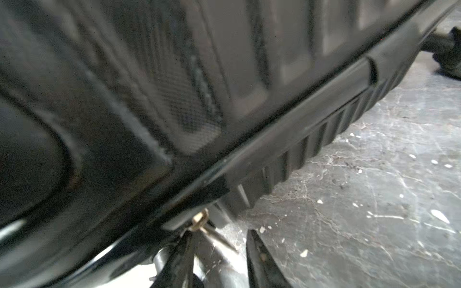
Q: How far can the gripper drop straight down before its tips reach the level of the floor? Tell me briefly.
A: The fingertips are 0.067 m off the floor.
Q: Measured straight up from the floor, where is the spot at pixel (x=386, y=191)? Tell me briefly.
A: Measured up from the floor, the spot at pixel (x=386, y=191) is at 0.000 m.
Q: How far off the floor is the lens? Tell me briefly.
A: The lens's height over the floor is 0.168 m.
